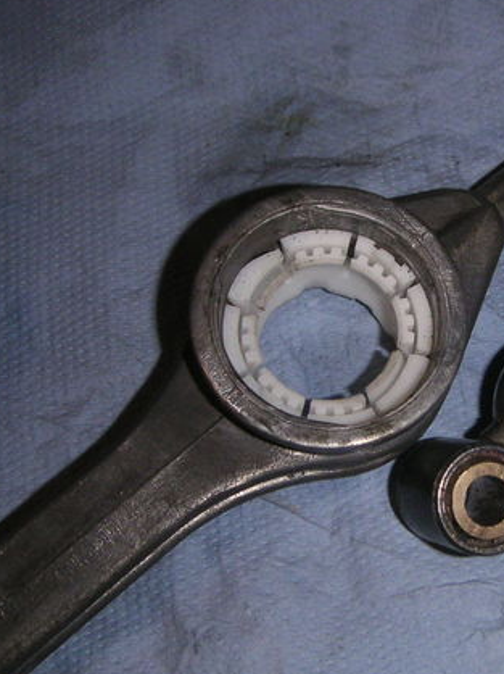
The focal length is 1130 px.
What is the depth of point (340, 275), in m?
0.21
